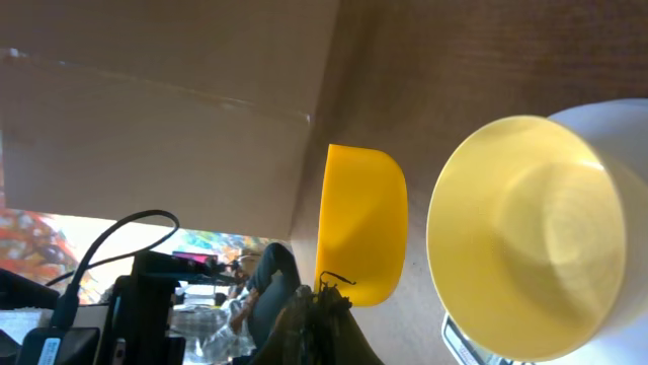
Query: Find the depth of pixel 177,276. Measure in cm. Leave out the unit.
Result: 28
Query: depth of pixel 446,186
Measure in cm. Leave out the unit.
Result: 22
Query: Distance of pixel 237,245 from the lens? Measure in cm. Leave out the unit.
Result: 282
